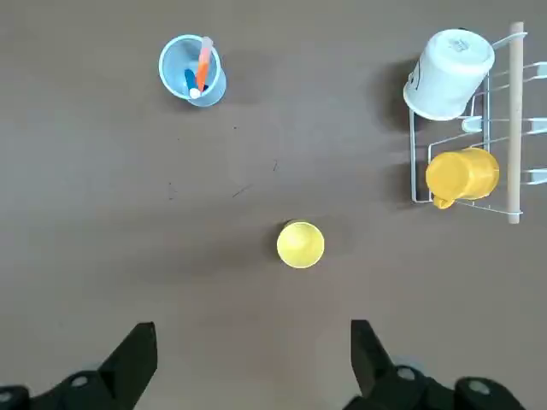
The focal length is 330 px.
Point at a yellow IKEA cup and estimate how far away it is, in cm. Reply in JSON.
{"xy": [466, 174], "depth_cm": 43.3}
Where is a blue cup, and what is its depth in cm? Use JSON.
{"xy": [179, 55], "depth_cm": 50.8}
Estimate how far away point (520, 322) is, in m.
0.635
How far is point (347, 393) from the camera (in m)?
0.667
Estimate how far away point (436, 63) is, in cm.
42.3
